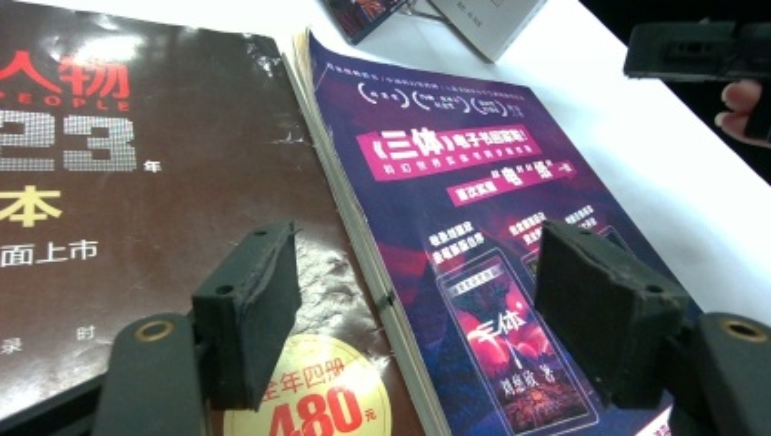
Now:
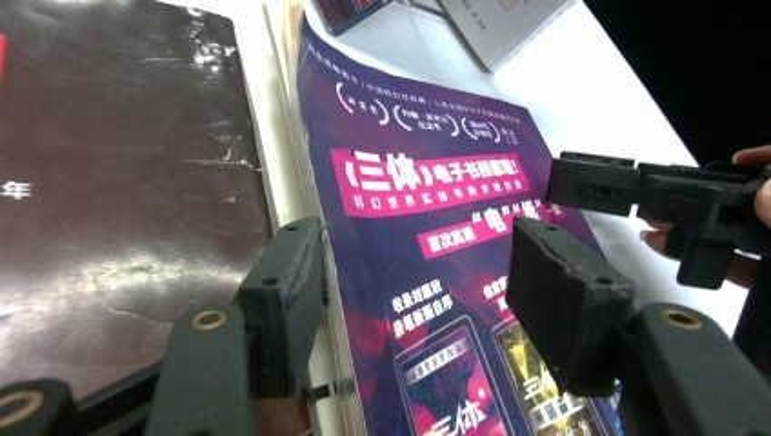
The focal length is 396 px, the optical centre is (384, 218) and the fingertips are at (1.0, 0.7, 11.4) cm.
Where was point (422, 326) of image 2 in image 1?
[459, 255]
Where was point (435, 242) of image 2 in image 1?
[462, 193]
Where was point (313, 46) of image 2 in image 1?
[331, 62]
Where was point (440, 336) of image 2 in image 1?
[477, 263]
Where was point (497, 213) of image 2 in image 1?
[512, 171]
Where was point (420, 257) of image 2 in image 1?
[451, 205]
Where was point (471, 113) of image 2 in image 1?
[479, 94]
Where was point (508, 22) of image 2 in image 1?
[500, 16]
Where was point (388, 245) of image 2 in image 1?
[420, 197]
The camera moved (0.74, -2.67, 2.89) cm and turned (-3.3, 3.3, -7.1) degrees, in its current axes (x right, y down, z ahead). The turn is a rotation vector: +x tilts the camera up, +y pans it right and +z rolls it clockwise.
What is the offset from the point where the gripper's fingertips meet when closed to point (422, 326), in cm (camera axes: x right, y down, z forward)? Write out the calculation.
Same point in image 1: (459, 255)
Lens distortion: small
With the camera's turn undone = (459, 255) rotated by (3.3, -3.3, 7.1) degrees = (432, 239)
Shift in y = 239 − 326 = -87 px
Pixels from centre = 239 − 218 = 21 px
Depth = (focal length × move down − pixels from centre × move ahead) ÷ shift = (396 × (-2.67) − 21 × 2.89) ÷ (-87) = (-1057.32 − 60.69) ÷ (-87) = -1118.01 ÷ (-87) = 12.9 cm
Right of the camera = (x − centre x) × depth ÷ focal length = (422 − 384) × 12.9 ÷ 396 = 1.2 cm
Down from the camera = (y − centre y) × depth ÷ focal length = (326 − 218) × 12.9 ÷ 396 = 3.5 cm
Offset = (right, down, depth) − fingertips = (1.2, 3.5, 12.9) − (1.0, 0.7, 11.4) = (0.2, 2.8, 1.5) cm
Between the fingers? no
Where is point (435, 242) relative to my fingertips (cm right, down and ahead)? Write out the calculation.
Same point in image 1: (462, 193)
Lens distortion: small
With the camera's turn undone = (462, 193) rotated by (3.3, -3.3, 7.1) degrees = (443, 179)
Shift in y = 179 − 242 = -63 px
Pixels from centre = 179 − 218 = -39 px
Depth = (focal length × move down − pixels from centre × move ahead) ÷ shift = (396 × (-2.67) − (-39) × 2.89) ÷ (-63) = (-1057.32 − (-112.71)) ÷ (-63) = -944.61 ÷ (-63) = 15.0 cm
Right of the camera = (x − centre x) × depth ÷ focal length = (435 − 384) × 15.0 ÷ 396 = 1.9 cm
Down from the camera = (y − centre y) × depth ÷ focal length = (242 − 218) × 15.0 ÷ 396 = 0.9 cm
Offset = (right, down, depth) − fingertips = (1.9, 0.9, 15.0) − (1.0, 0.7, 11.4) = (0.9, 0.2, 3.6) cm
Between the fingers? no
